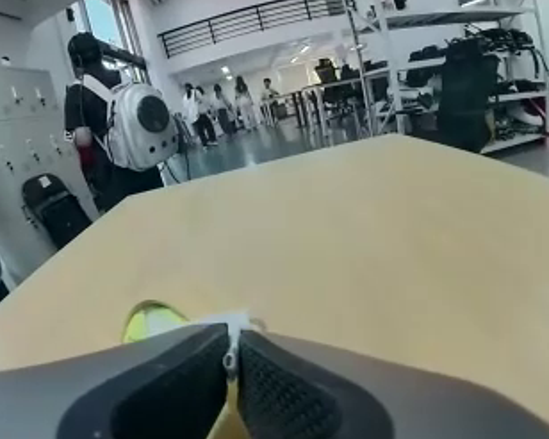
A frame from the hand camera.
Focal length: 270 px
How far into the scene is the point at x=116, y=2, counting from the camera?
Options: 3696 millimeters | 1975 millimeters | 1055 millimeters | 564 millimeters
3696 millimeters
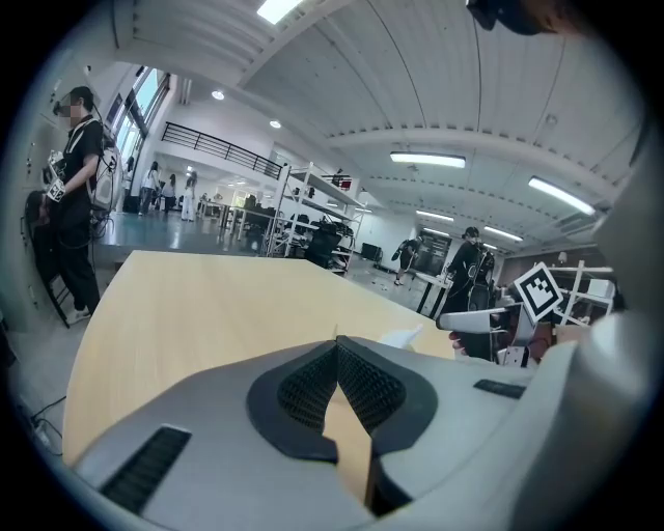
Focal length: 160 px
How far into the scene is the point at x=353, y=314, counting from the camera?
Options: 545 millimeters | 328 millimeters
545 millimeters
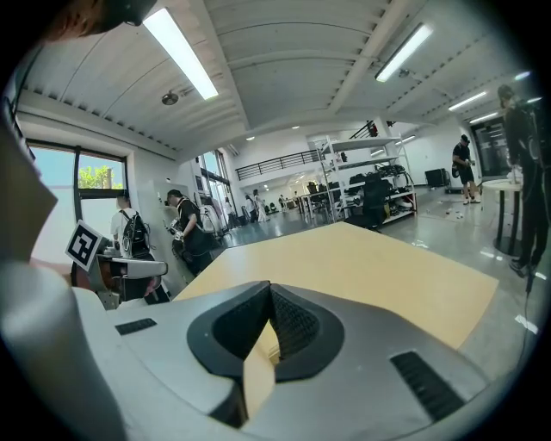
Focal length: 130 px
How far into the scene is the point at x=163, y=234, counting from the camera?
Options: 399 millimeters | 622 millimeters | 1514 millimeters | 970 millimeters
1514 millimeters
